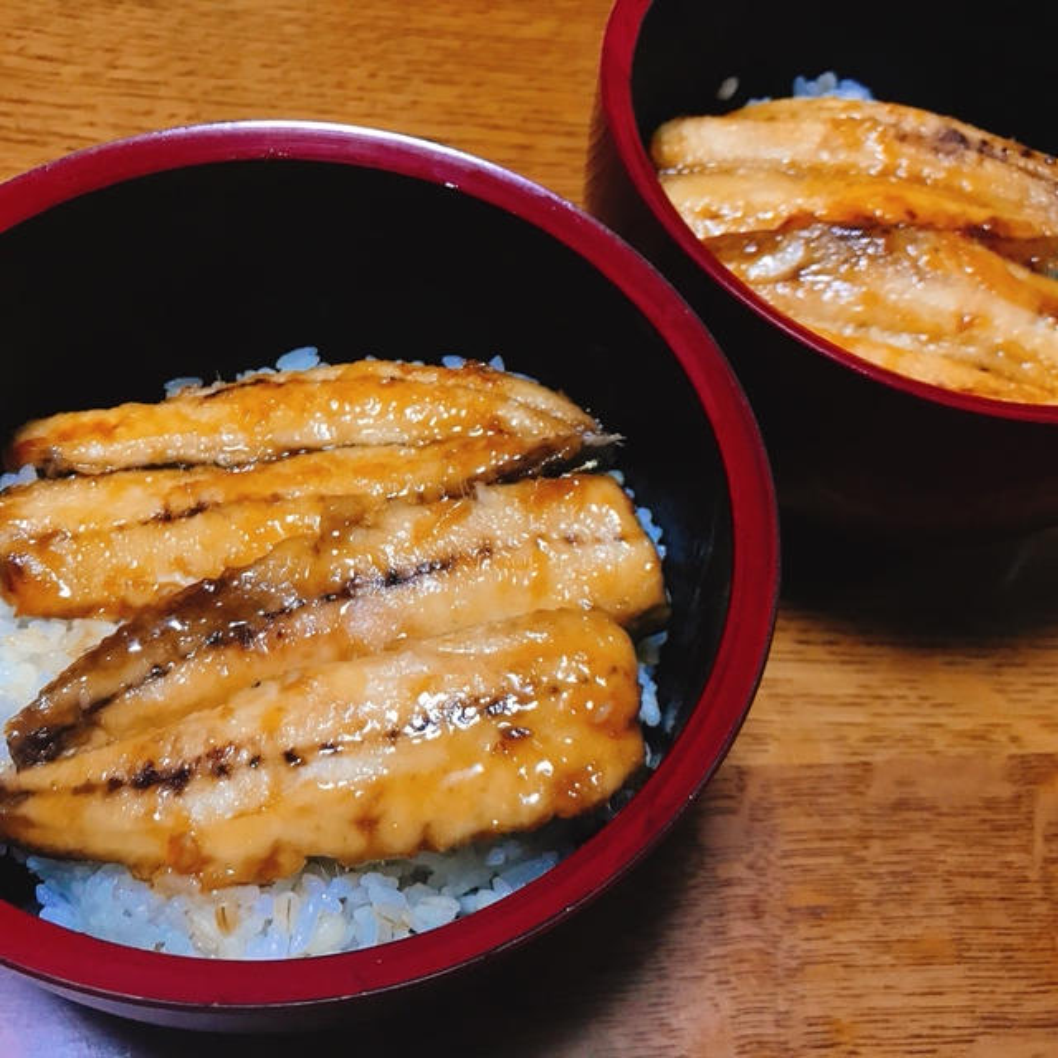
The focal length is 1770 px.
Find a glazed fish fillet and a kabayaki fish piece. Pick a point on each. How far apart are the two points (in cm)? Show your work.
Glazed fish fillet: pixel (354, 604), depth ≈ 29.9 cm
Kabayaki fish piece: pixel (296, 415), depth ≈ 32.5 cm
Difference in the image plane ≈ 3.6 cm
Depth difference = 32.5 - 29.9 = 2.6 cm
Total distance = √(difference in the image plane² + depth difference²) = √(3.6² + 2.6²) = 4.4 cm
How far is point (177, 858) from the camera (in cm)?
27.8
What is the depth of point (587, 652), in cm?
29.3
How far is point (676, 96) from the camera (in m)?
0.390
